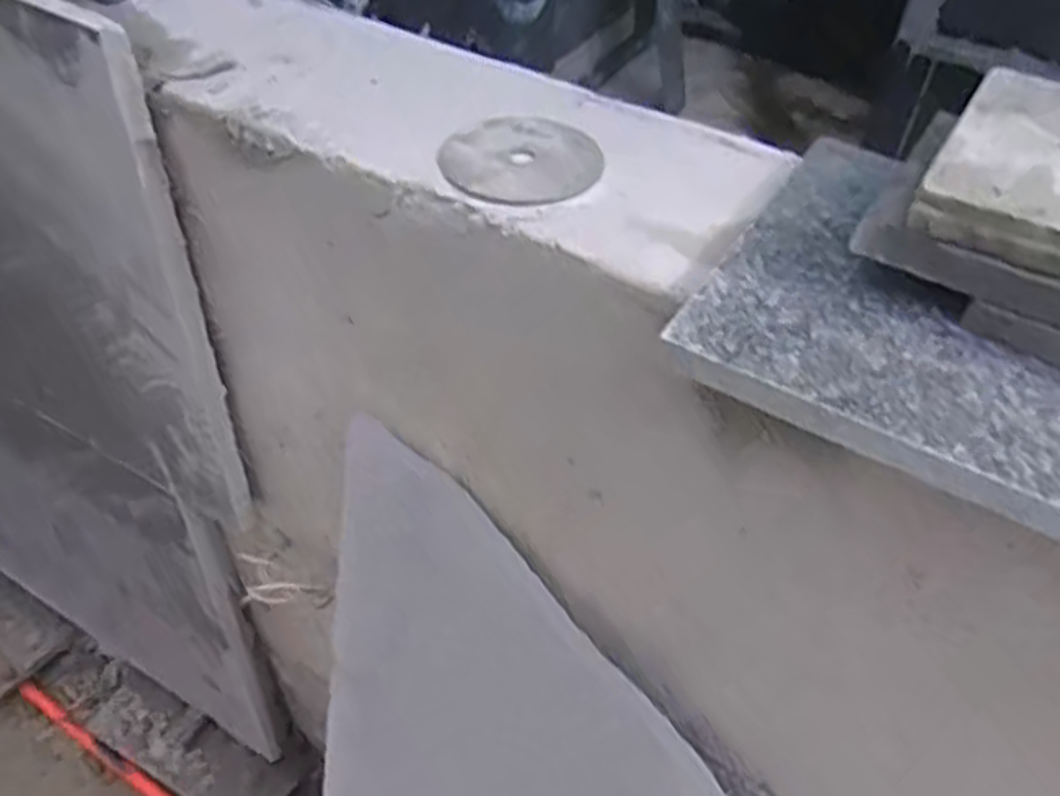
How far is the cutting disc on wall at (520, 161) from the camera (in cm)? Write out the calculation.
Endpoints: (436, 160), (604, 160)
Real size ≈ 9.8 cm
Size in the image = 604 - 436 = 168 px
Focal length ≈ 940 px
Depth = focal length * real size / size in the image = 940 * 9.8 / 168 = 54.8 cm
